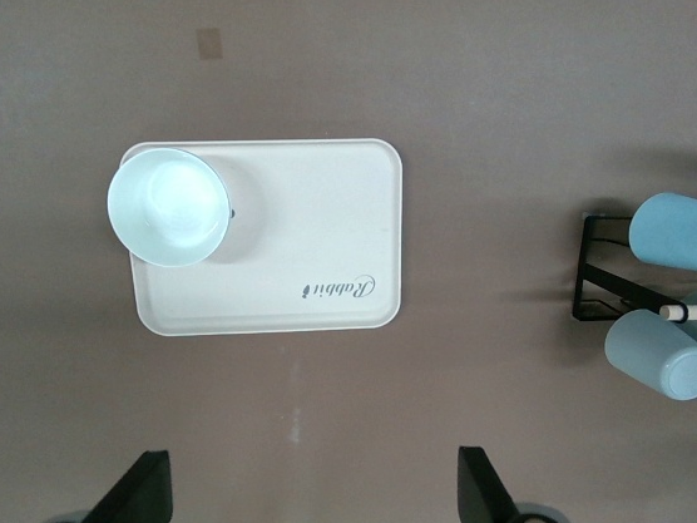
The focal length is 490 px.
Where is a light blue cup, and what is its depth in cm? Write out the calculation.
Pixel: (678, 231)
Edge pixels: (683, 267), (694, 199)
Apparent size = √((694 − 683)² + (267 − 199)²) = 69 px
True size ≈ 6.5 cm
Distance from the camera = focal length × true size / apparent size = 490 × 6.5 / 69 = 46.2 cm
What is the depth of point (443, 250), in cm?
57.9
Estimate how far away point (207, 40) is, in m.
0.502
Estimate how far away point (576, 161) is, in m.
0.565
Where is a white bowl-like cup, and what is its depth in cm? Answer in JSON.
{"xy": [169, 211], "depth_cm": 52.6}
